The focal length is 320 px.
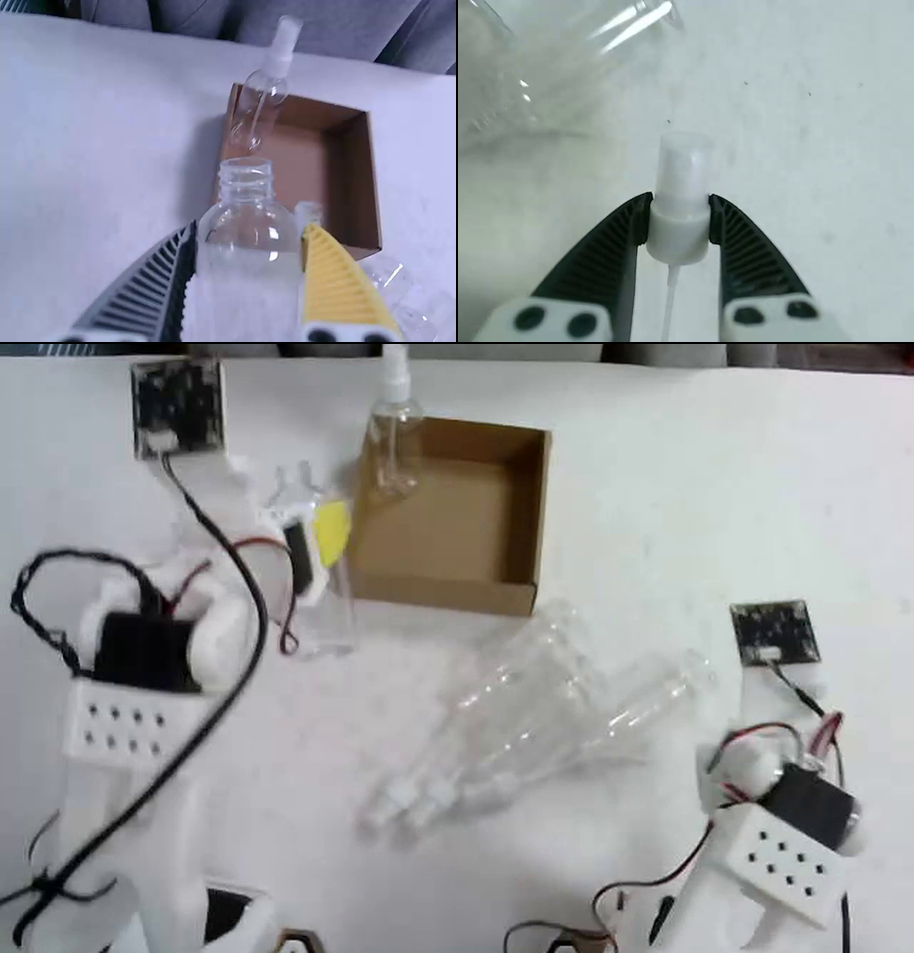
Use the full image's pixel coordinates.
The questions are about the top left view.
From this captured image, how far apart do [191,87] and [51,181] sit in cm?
18.0

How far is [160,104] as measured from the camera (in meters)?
0.364

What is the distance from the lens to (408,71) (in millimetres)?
466

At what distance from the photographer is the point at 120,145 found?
0.331 m

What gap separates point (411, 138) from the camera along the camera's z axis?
406 millimetres

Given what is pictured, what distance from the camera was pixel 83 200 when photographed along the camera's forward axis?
0.300m

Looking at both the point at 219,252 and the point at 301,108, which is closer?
the point at 219,252

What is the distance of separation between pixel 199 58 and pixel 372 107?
0.770 feet

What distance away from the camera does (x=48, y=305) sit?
0.857 feet

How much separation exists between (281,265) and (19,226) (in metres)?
0.264

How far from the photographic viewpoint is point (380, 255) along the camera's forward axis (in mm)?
325

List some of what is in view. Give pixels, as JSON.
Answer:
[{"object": "clear bottle", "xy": [245, 214]}]

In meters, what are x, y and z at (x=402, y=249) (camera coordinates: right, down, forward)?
(0.177, 0.081, 0.331)

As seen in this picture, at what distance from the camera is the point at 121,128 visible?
0.340 m

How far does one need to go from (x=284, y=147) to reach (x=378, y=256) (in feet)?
0.496

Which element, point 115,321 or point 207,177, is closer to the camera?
point 115,321

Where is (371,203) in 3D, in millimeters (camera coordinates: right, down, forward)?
(139, 32, 316)

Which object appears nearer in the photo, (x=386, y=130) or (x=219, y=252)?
(x=219, y=252)
